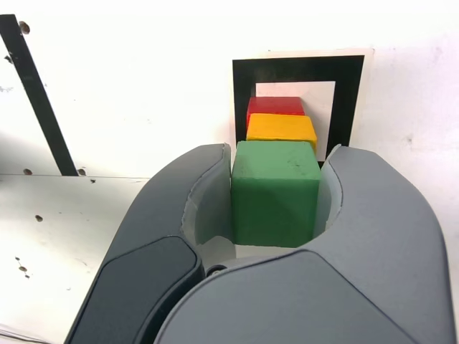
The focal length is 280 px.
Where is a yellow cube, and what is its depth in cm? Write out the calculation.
Pixel: (267, 127)
Endpoints: (249, 123), (315, 134)
Apparent size = sqrt((315 - 249)^2 + (134 - 123)^2) = 67 px
True size: about 4.2 cm
Depth = focal length * true size / apparent size = 280 * 4.2 / 67 = 17.6 cm
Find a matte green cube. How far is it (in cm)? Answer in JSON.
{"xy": [280, 218], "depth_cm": 12.3}
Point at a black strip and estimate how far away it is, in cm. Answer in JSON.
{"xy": [51, 134], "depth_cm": 27.2}
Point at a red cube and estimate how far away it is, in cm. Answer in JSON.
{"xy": [285, 105], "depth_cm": 20.7}
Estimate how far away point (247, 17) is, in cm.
20.1
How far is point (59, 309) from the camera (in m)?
0.44
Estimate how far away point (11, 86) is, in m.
0.25
